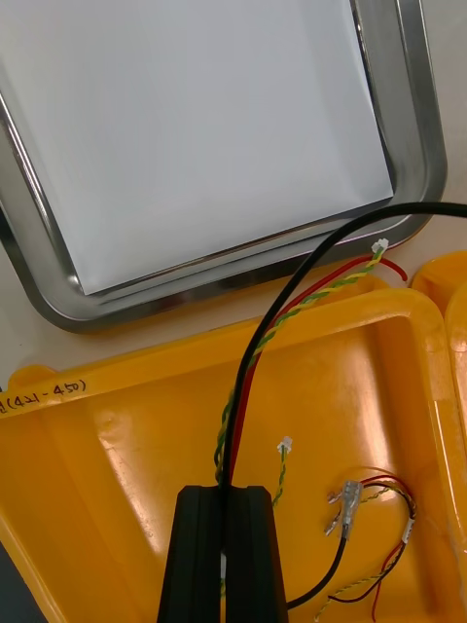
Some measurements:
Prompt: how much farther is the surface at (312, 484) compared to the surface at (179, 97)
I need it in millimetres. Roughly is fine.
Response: roughly 76 mm

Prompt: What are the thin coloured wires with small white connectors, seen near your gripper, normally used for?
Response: Carrying electrical power or signals

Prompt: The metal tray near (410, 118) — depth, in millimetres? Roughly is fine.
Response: roughly 199 mm

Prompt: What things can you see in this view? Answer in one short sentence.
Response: I can see a metal tray lined with a white sheet, orange plastic bins, cables with coloured wires and white connectors, and my black gripper.

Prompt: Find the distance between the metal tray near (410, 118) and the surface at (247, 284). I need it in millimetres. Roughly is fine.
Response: roughly 123 mm

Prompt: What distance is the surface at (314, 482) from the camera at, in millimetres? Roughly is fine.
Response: roughly 302 mm

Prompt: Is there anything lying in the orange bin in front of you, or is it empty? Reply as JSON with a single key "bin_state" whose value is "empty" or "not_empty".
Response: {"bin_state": "not_empty"}

